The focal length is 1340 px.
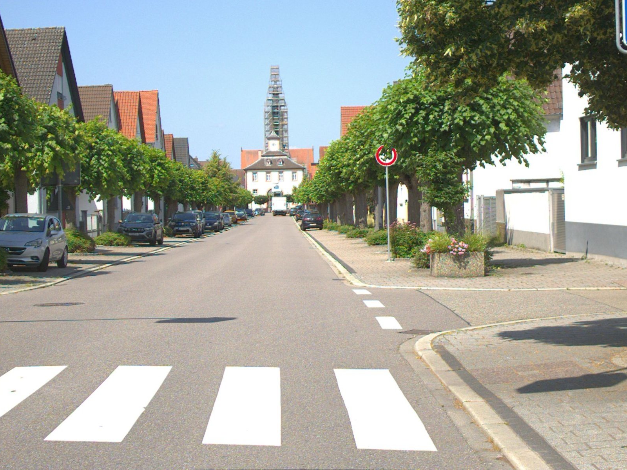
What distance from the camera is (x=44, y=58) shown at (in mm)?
62982

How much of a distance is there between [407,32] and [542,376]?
356 cm

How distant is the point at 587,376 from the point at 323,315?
7117mm

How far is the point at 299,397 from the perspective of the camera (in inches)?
428

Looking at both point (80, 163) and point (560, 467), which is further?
point (80, 163)

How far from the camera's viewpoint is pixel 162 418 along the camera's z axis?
9.67 m

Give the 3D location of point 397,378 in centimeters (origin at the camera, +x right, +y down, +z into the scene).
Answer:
(76, 129, 1216)

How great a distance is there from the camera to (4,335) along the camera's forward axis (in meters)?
16.3

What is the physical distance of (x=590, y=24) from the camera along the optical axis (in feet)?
35.6

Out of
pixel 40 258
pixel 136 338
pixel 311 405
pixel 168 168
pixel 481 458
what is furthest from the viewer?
pixel 168 168

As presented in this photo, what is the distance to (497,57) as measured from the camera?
1227cm

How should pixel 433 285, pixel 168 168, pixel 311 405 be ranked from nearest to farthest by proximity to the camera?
pixel 311 405 → pixel 433 285 → pixel 168 168

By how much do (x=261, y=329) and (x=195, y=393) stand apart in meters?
5.54

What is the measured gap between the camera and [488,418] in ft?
32.6

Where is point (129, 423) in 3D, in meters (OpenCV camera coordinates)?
(-1.31, 1.33, 9.52)

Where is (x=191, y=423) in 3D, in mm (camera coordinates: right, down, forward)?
(-872, 1334, 9553)

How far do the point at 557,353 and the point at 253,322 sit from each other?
17.4 feet

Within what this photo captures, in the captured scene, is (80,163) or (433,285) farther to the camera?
(80,163)

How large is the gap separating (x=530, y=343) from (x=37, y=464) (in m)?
7.67

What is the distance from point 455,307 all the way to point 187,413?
10490 mm

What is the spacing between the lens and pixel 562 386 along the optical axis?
1128 centimetres

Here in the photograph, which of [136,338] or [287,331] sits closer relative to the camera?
[136,338]

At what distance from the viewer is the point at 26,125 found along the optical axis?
31.2 metres
